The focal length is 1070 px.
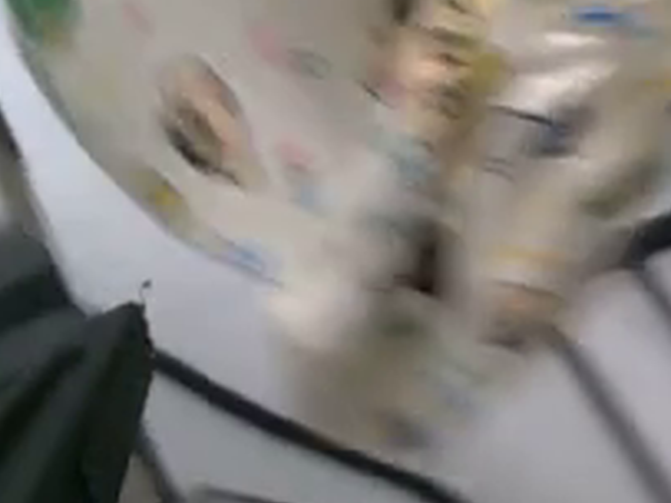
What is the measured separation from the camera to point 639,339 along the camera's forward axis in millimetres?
1218

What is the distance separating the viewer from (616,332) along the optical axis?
122.6 centimetres

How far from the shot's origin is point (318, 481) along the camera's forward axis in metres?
1.121

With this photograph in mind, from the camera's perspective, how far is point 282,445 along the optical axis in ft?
3.751

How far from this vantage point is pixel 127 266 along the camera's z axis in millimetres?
1281
